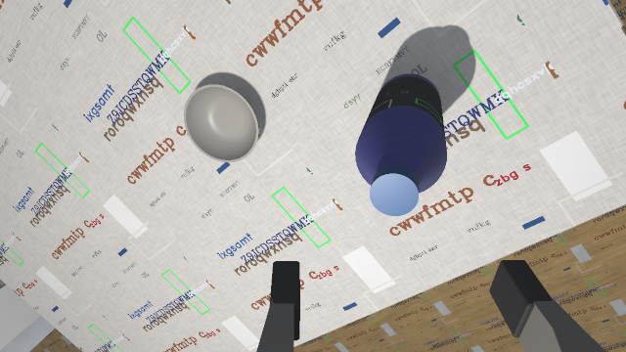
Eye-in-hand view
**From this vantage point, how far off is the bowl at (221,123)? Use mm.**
Maybe 479 mm.

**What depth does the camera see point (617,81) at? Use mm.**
Depth: 356 mm.

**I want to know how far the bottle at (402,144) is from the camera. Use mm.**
261 mm.

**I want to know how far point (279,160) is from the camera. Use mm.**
Close to 485 mm.

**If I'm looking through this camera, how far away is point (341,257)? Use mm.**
Maybe 526 mm.

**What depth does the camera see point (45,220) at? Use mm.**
653 mm, roughly.

